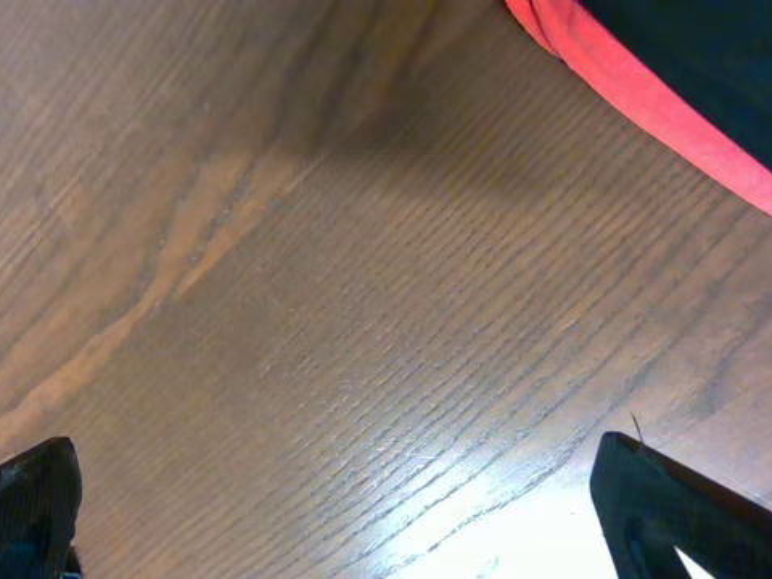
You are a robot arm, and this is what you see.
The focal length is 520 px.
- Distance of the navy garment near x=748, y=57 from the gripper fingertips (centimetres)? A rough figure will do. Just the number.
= 21
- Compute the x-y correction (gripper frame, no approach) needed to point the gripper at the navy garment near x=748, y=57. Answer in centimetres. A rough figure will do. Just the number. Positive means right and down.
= (15, -7)
